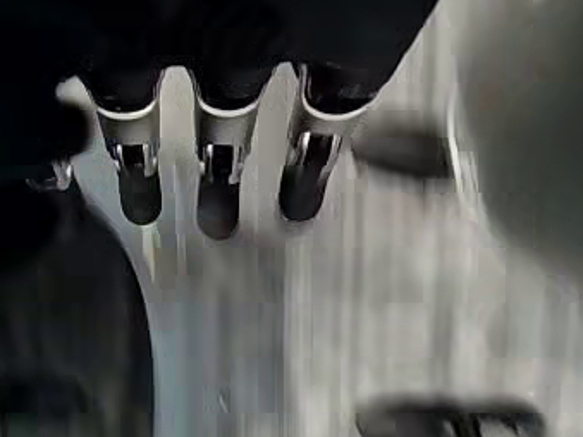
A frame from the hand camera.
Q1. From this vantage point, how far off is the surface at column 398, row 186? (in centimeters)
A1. Roughly 63.7 centimeters from the viewpoint.

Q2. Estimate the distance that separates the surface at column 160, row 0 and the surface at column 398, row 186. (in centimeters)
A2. That's roughly 57.4 centimeters.

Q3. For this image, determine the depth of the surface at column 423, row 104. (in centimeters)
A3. About 62.4 centimeters.

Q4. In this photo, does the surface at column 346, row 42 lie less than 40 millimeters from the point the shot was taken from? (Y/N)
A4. N.

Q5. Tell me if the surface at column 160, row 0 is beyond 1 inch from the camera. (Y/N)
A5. Y.

